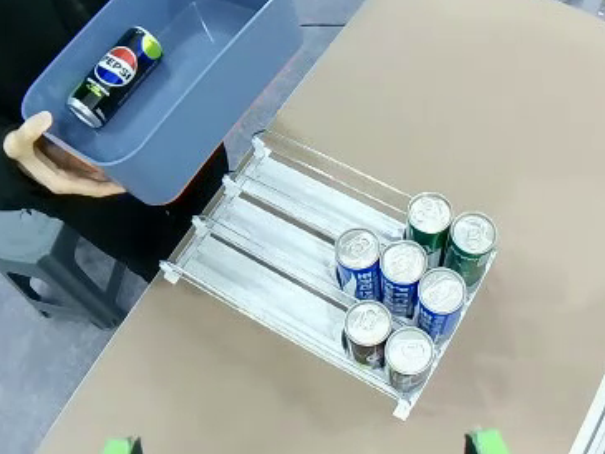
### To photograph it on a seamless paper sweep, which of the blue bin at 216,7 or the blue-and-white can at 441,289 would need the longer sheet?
The blue bin

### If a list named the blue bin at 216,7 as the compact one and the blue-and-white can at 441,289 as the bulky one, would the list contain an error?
Yes

